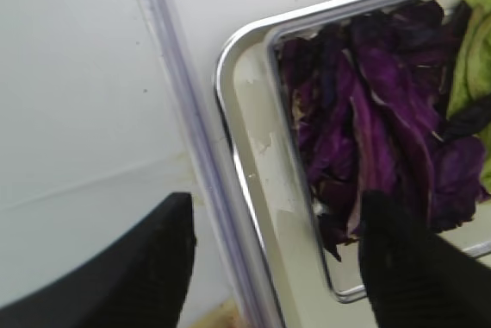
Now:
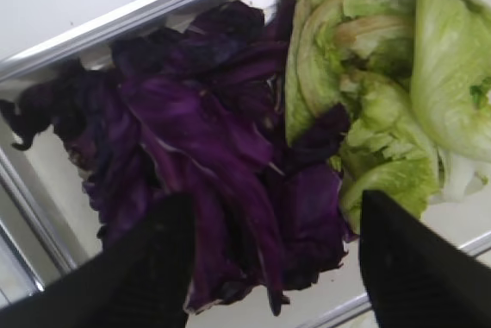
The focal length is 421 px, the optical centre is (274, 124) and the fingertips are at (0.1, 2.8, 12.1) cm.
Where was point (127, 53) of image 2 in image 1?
[360, 26]
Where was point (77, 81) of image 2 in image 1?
[327, 40]
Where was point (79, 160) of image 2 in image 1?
[300, 103]
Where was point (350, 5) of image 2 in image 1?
out of view
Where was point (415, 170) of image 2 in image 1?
out of view
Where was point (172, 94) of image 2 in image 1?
[384, 62]
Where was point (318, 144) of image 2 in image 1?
[472, 121]
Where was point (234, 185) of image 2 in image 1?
[416, 139]
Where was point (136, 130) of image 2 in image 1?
[352, 86]
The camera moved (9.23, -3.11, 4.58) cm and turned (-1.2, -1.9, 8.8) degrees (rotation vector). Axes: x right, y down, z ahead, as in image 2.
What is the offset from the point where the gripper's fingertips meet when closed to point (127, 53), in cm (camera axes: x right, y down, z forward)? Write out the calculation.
In image 1: (360, 26)
Lens distortion: small
With the camera's turn undone = (360, 26) rotated by (1.2, 1.9, -8.8) degrees = (358, 3)
Disparity in x = 358 − 127 = 231 px
Pixels from centre = 358 − 274 = 84 px
Depth = (focal length × move right − pixels from centre × move ahead) ÷ disparity = (421 × 9.23 − 84 × 4.58) ÷ 231 = (3885.83 − 384.72) ÷ 231 = 3501.11 ÷ 231 = 15.2 cm
Right of the camera = (x − centre x) × depth ÷ focal length = (127 − 274) × 15.2 ÷ 421 = -5.3 cm
Down from the camera = (y − centre y) × depth ÷ focal length = (53 − 124) × 15.2 ÷ 421 = -2.6 cm
From the fingertips = (right, down, depth) − fingertips = (-5.3, -2.6, 15.2) − (0.1, 2.8, 12.1) = (-5.4, -5.4, 3.1) cm
Would the fingertips close on that exact spot? no
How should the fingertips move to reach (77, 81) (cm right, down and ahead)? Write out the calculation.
In image 1: (327, 40)
Lens distortion: small
With the camera's turn undone = (327, 40) rotated by (1.2, 1.9, -8.8) degrees = (327, 22)
Disparity in x = 327 − 77 = 250 px
Pixels from centre = 327 − 274 = 53 px
Depth = (focal length × move right − pixels from centre × move ahead) ÷ disparity = (421 × 9.23 − 53 × 4.58) ÷ 250 = (3885.83 − 242.74) ÷ 250 = 3643.09 ÷ 250 = 14.6 cm
Right of the camera = (x − centre x) × depth ÷ focal length = (77 − 274) × 14.6 ÷ 421 = -6.8 cm
Down from the camera = (y − centre y) × depth ÷ focal length = (81 − 124) × 14.6 ÷ 421 = -1.5 cm
From the fingertips = (right, down, depth) − fingertips = (-6.8, -1.5, 14.6) − (0.1, 2.8, 12.1) = (-6.9, -4.3, 2.5) cm
Would the fingertips close on that exact spot? no
